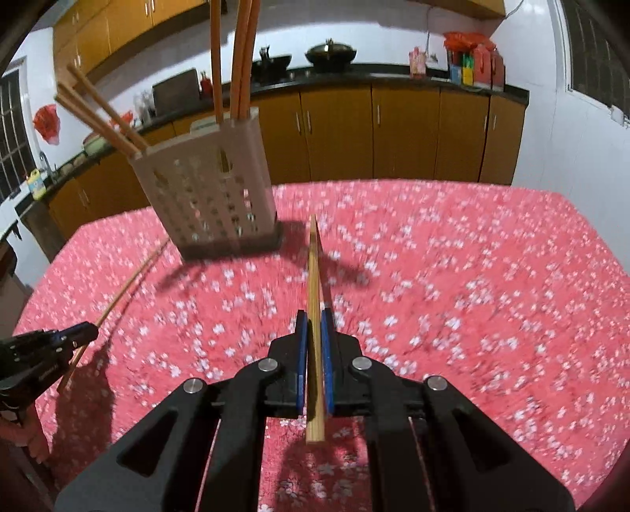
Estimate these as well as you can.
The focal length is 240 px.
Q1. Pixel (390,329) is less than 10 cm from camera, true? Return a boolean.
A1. False

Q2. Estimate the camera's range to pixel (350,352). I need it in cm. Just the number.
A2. 8.7

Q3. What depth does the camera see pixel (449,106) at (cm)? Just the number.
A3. 104.6

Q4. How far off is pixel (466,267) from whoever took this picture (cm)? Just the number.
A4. 21.4

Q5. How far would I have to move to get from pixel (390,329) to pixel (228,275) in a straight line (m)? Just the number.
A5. 0.165

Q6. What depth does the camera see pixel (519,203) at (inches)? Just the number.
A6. 11.7

